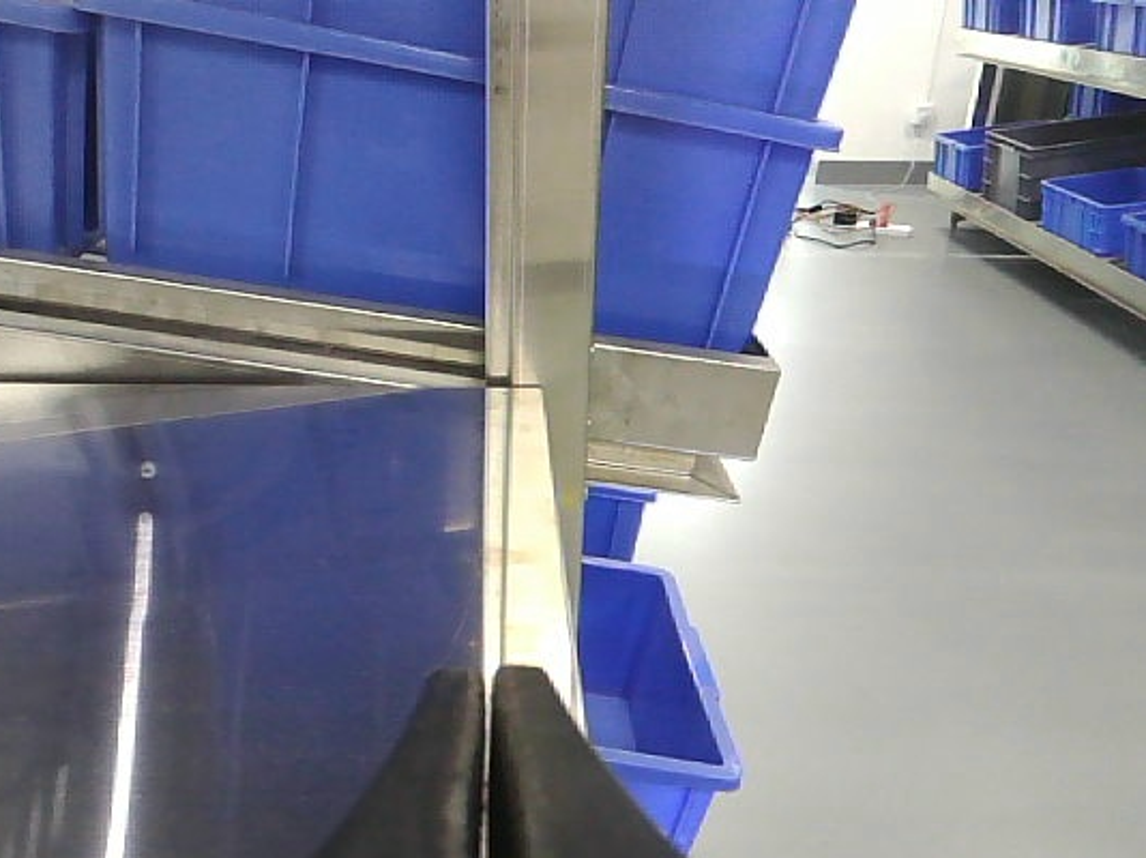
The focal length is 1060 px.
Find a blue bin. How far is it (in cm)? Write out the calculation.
Pixel: (659, 730)
Edges: (607, 561), (693, 842)
Size in the image = √((693 - 607)² + (842 - 561)²) = 294 px
True size ≈ 32.8 cm
Distance from the camera = focal length · true size / size in the image = 1060 · 32.8 / 294 = 118.3 cm
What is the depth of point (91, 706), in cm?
35.7
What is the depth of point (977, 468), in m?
2.28
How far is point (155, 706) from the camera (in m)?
0.36
